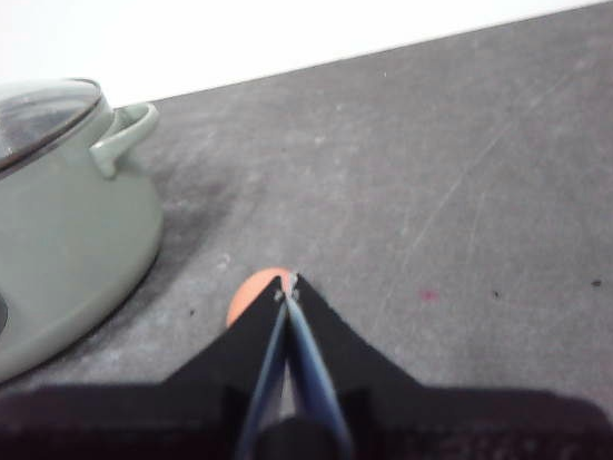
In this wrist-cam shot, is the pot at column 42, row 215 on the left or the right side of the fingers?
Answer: left
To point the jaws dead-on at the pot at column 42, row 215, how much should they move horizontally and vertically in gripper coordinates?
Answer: Left by 145 mm and down by 50 mm
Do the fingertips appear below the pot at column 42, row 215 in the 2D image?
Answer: Yes
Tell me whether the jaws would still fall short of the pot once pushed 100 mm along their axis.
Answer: Yes
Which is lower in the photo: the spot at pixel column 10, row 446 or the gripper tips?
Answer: The spot at pixel column 10, row 446
